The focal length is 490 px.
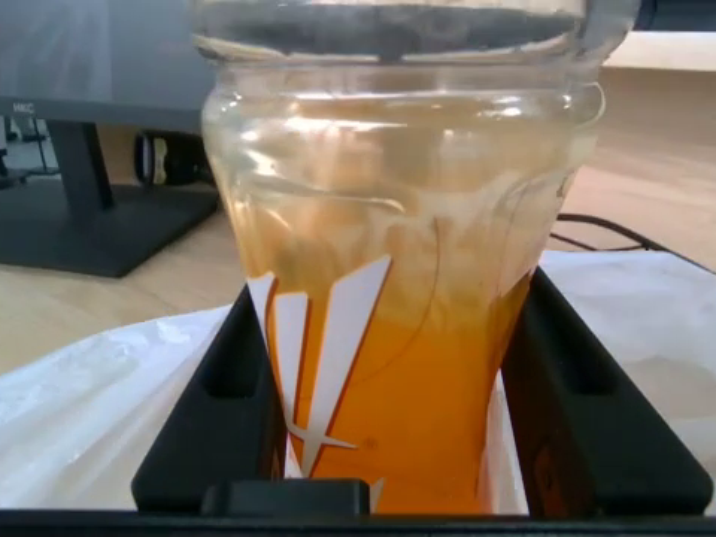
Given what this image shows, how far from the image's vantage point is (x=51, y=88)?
11.62 inches

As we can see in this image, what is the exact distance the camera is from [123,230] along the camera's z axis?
15.75 inches

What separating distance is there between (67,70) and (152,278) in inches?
5.59

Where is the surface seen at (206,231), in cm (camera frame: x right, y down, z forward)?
(-13.4, -3.2, 43.1)

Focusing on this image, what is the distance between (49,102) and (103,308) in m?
0.131

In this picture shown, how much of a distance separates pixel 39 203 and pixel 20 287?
5.95 inches

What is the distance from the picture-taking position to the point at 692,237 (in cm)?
36.2

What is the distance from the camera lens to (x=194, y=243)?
408 mm

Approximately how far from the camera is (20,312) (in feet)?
0.965

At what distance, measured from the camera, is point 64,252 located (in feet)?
1.165

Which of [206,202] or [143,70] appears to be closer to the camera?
[143,70]

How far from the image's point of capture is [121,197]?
46.2 centimetres

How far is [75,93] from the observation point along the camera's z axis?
11.49 inches

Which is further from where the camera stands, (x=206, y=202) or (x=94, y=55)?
(x=206, y=202)

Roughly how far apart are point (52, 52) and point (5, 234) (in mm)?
155

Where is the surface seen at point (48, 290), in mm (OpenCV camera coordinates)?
(-205, 14, 320)
